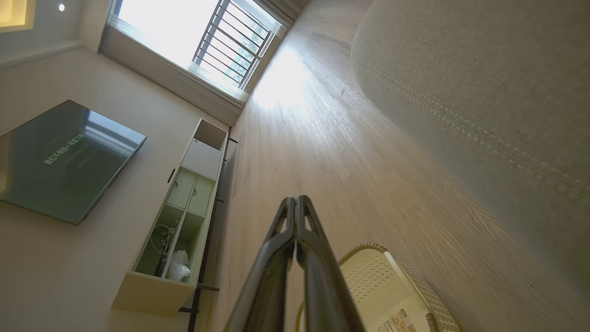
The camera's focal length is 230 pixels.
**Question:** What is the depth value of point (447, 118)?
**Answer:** 20.9 cm

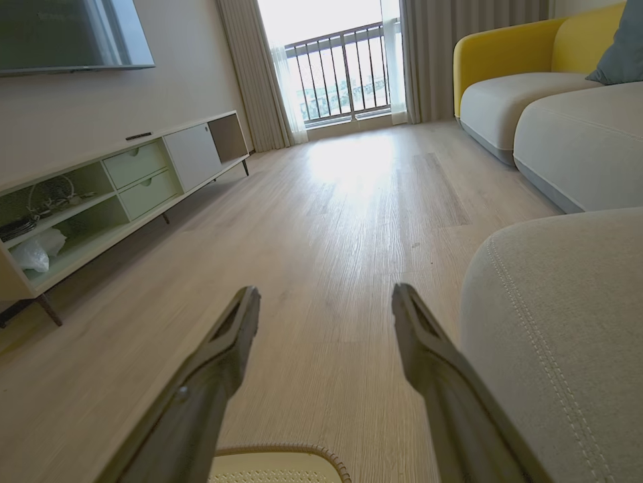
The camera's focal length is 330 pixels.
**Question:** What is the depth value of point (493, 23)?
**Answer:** 282.7 cm

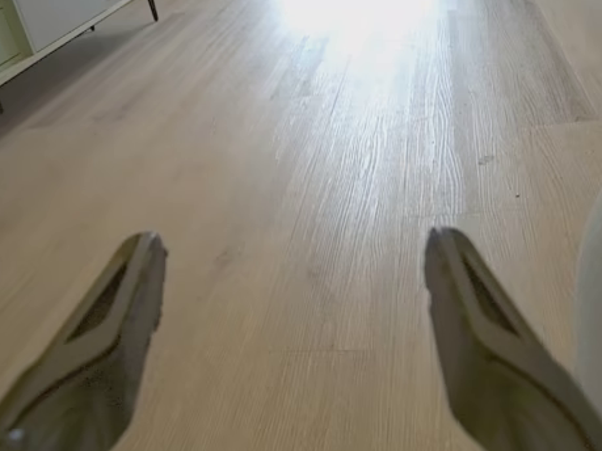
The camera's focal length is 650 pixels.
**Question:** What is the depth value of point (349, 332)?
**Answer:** 86.4 cm

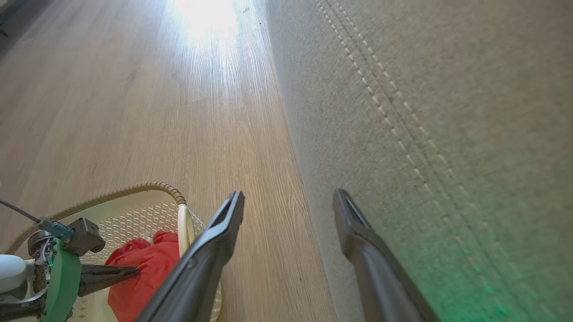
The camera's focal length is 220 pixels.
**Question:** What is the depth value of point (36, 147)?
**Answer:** 65.1 cm

